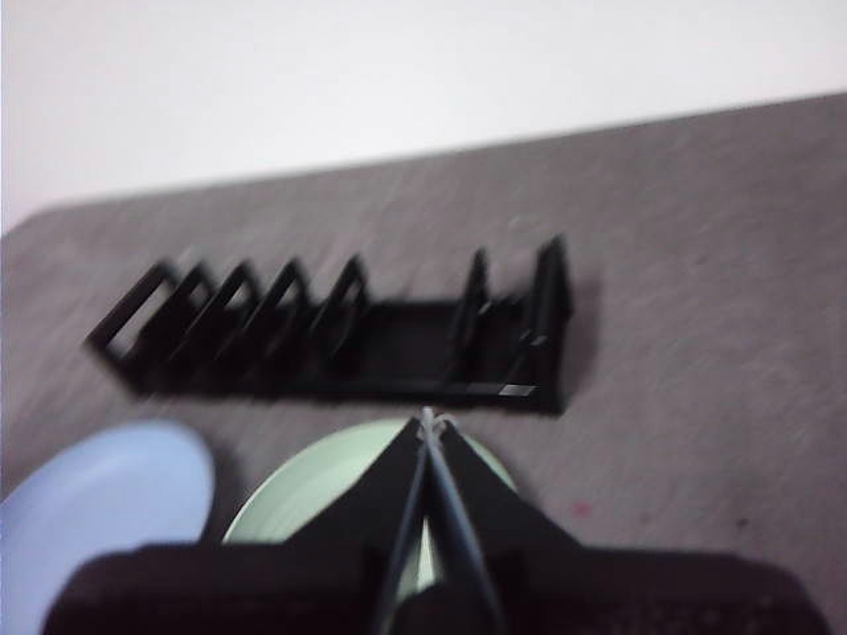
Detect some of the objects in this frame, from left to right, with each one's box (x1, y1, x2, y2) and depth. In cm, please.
1. light blue plate: [0, 421, 214, 635], 47.8 cm
2. black dish rack: [86, 237, 573, 413], 55.2 cm
3. light green plate: [224, 419, 515, 589], 43.6 cm

